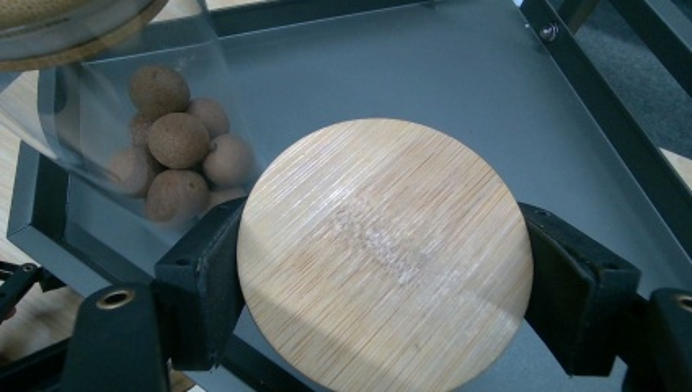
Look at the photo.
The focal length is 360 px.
Operator: Tell me how far it is between the nut jar @ (164, 147) and the round lid @ (384, 258). (in cm) Digits only.
Robot: 7.3
Operator: Is the nut jar @ (164, 147) or the round lid @ (384, 258) the nearer one?
Robot: round lid
Operator: Given 4 centimeters, is point (452, 242) nearer the camera than that?
Robot: nope
